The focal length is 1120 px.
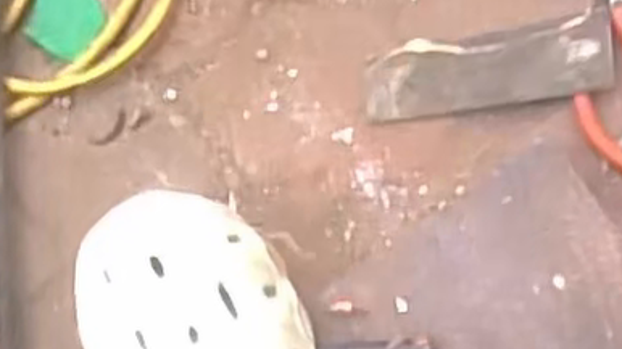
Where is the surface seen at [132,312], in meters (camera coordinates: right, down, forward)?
(-0.086, 0.067, 0.537)

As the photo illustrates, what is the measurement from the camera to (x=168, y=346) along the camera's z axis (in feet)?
1.730

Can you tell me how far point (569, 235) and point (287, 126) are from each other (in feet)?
0.588

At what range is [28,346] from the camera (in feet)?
2.181

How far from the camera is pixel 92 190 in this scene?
0.658m

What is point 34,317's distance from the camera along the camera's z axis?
2.185 feet

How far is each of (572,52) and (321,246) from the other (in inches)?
6.91

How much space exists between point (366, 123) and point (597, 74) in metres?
0.127

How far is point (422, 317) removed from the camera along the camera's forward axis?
558mm

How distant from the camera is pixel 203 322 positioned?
20.60 inches

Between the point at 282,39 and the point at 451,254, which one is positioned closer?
the point at 451,254

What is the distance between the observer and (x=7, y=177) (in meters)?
0.663

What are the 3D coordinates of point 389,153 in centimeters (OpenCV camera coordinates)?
(4.3, -1.2, 62.2)

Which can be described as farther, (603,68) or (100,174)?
(100,174)

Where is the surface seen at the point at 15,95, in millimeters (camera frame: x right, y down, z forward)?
(-173, -46, 663)

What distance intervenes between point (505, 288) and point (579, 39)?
139mm

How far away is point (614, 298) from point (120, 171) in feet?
0.956

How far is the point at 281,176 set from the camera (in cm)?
64.0

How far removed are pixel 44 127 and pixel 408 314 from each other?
0.819 ft

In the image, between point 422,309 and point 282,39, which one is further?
point 282,39

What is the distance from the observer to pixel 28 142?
66.2 cm
